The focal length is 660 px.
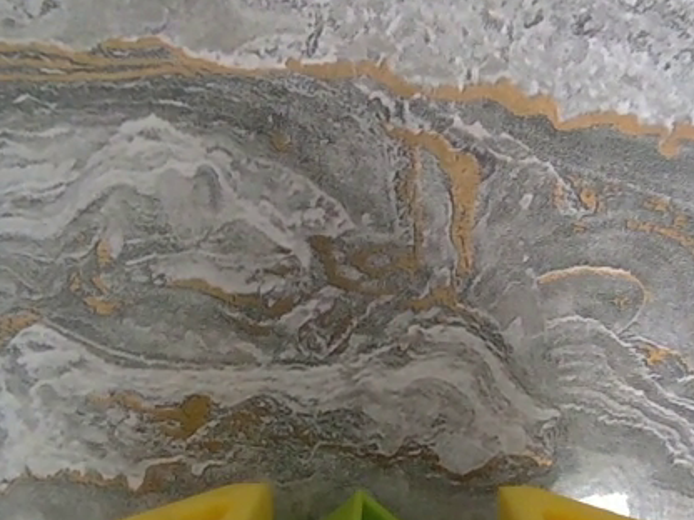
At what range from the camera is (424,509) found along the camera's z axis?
9.6cm

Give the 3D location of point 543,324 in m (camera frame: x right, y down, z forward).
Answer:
(0.028, 0.009, 0.093)

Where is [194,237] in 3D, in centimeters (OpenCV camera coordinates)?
(-2.0, -0.3, 8.8)

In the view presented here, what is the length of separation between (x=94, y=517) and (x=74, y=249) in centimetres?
3.8

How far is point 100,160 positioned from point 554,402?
72 millimetres

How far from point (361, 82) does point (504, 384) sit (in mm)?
47

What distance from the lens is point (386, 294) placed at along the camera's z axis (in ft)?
0.299

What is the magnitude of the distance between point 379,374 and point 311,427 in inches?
0.49

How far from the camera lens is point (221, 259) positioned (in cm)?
8.9

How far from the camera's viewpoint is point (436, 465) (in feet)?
0.311

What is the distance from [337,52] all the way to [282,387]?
1.81 inches

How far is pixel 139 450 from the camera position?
3.60 inches

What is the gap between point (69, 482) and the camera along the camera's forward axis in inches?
3.60

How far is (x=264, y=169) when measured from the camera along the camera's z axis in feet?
0.288

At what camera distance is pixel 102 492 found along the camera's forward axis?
0.301 feet

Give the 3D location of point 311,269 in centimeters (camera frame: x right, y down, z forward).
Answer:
(-0.5, 0.1, 9.0)

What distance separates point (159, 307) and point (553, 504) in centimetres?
5.7

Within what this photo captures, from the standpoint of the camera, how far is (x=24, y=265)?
87mm
